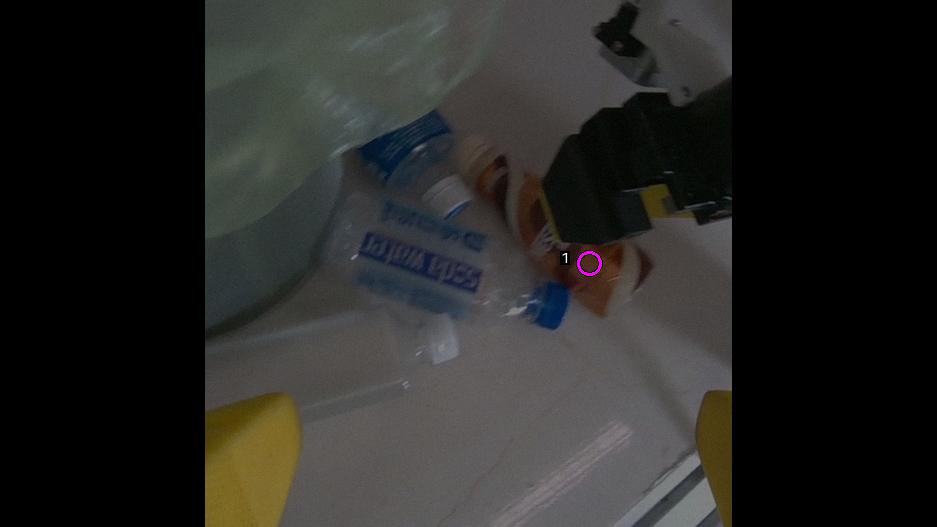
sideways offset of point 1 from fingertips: 6.4 centimeters to the right.
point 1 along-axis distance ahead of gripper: 20.5 centimeters.
